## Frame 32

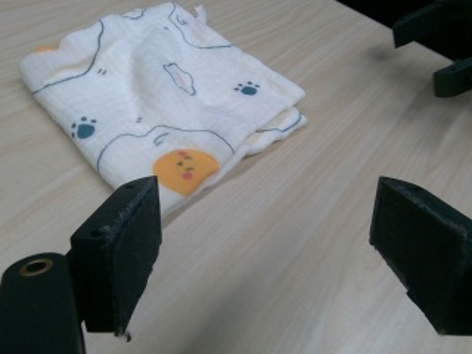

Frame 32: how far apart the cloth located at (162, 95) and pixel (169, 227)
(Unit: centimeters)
Approximately 8.5 centimeters.
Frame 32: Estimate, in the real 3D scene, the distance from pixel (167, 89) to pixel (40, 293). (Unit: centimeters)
Approximately 16.4 centimeters.
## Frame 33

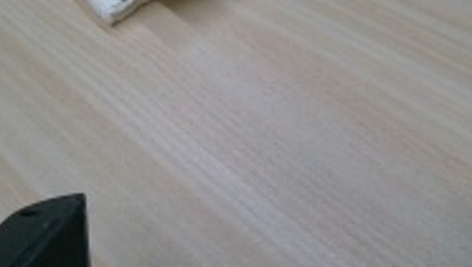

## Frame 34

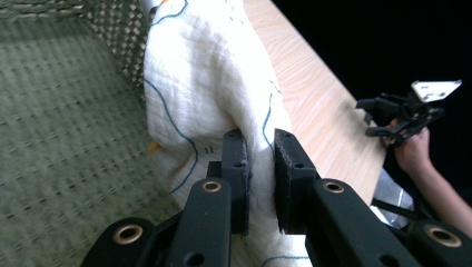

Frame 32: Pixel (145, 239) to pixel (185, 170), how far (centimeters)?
Approximately 9.6 centimeters.
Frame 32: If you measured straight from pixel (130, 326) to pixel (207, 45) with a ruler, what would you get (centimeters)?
Approximately 20.5 centimeters.
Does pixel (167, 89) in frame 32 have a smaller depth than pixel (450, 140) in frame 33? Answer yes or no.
No.
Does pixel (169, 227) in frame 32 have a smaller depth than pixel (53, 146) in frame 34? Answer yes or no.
Yes.
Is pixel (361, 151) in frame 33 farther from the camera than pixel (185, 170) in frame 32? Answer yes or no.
No.
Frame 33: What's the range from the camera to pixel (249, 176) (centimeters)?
Approximately 14.0 centimeters.
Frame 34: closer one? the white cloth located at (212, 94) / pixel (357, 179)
The white cloth located at (212, 94).
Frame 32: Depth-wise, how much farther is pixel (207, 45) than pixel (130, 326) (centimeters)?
Approximately 11.6 centimeters.
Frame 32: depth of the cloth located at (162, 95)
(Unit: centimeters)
Approximately 20.0 centimeters.
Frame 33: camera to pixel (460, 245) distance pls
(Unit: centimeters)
Approximately 12.5 centimeters.
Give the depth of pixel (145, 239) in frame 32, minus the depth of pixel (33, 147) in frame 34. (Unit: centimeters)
-12.4 centimeters.
